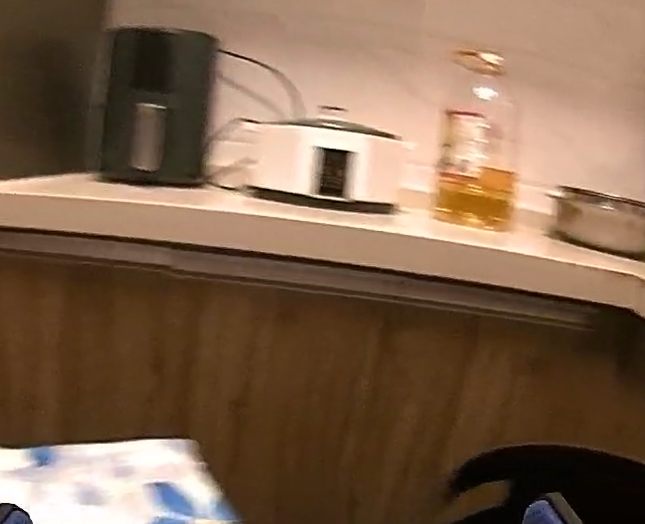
Need depth of the point at <627, 418> from the camera.
(A) 759 millimeters
(B) 1331 millimeters
(C) 433 millimeters
-> A
Need depth of the point at <162, 341> from the camera.
(A) 815 millimeters
(B) 1322 millimeters
-> A
Need depth of the point at <610, 118> from the camera.
(A) 2851 millimeters
(B) 1304 millimeters
(C) 596 millimeters
(D) 6236 millimeters
-> B
Need depth of the point at <319, 166> from the camera.
(A) 1978 millimeters
(B) 1001 millimeters
-> B
Need depth of the point at <475, 213> from the camera.
(A) 1117 millimeters
(B) 1933 millimeters
-> A
Need depth of the point at <35, 172> from the camera.
(A) 2242 millimeters
(B) 1024 millimeters
-> B
Depth of the point at <423, 202> from the viewer?
(A) 861 millimeters
(B) 1947 millimeters
(C) 1295 millimeters
-> C
Estimate the real-world distance between the point at <475, 213> and the point at <319, 166>.
(A) 1021 millimeters
(B) 1829 millimeters
(C) 570 millimeters
(D) 318 millimeters
-> D
